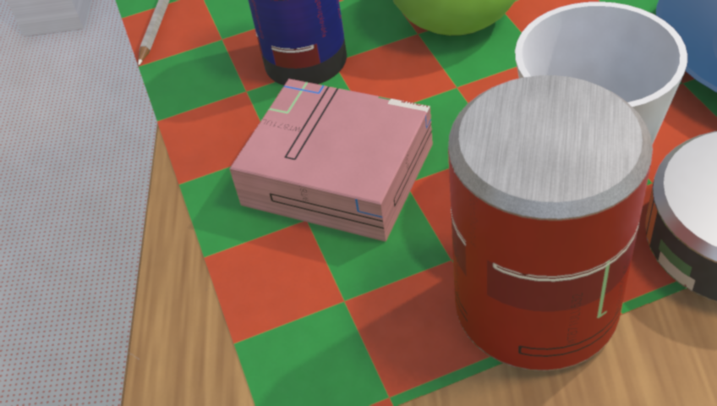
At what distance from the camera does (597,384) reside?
0.378 m

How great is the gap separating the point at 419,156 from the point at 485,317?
0.122 metres

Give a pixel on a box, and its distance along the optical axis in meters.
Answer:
[334, 158], 0.441 meters

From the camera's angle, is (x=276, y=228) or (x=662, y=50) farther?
(x=276, y=228)

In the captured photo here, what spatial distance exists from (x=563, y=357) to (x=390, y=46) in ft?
0.796

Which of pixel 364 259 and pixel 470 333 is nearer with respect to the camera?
pixel 470 333

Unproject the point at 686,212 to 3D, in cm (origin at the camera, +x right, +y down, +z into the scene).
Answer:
(14.4, 0.4, 38.8)

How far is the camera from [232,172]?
1.468 feet

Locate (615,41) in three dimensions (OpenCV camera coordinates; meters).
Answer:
(0.126, -0.079, 0.435)

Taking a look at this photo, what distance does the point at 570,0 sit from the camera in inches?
21.73

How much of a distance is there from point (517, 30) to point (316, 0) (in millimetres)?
132

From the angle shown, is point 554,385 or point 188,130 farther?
point 188,130

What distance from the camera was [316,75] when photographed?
0.520 meters

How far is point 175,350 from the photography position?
0.412 m

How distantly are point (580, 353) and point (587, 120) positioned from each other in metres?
0.106

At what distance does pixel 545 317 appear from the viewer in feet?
1.145

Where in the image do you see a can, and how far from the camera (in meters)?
(544, 217), 0.304 meters

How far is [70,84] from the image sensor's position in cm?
171.8

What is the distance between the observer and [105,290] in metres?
1.371
